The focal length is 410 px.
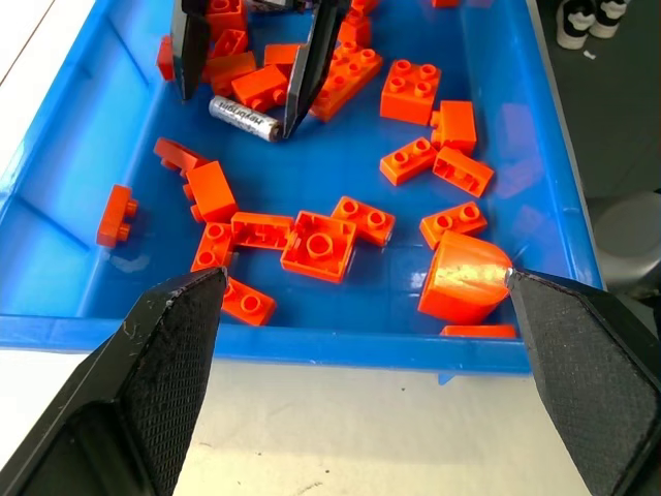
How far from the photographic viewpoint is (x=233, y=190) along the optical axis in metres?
0.22

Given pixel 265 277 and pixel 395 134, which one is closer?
pixel 265 277

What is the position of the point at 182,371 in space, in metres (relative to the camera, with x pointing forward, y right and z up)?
(0.073, -0.027, -0.022)

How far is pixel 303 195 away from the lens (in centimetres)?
21.9

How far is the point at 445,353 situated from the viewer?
131 mm

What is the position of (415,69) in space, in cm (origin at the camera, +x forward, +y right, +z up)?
(23.9, 5.0, 10.7)

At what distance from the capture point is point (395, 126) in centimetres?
24.0

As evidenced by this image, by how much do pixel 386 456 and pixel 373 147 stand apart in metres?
0.16

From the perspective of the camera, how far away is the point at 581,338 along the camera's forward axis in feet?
0.23

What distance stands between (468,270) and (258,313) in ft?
0.30

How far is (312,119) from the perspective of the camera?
0.800 ft

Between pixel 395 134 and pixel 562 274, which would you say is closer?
pixel 562 274

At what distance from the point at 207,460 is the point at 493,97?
8.94 inches

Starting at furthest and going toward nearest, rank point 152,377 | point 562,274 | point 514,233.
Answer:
point 514,233 → point 562,274 → point 152,377

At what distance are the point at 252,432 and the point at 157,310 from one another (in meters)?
0.12

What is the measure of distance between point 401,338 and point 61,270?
0.497 ft

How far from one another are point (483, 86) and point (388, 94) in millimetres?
58

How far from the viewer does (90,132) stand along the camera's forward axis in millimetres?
196

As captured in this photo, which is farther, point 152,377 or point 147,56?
point 147,56

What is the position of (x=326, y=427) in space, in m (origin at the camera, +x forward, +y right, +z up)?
(0.172, -0.002, -0.075)

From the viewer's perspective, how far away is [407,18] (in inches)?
11.24

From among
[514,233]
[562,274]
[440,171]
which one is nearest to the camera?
[562,274]

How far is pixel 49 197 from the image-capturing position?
17.3cm
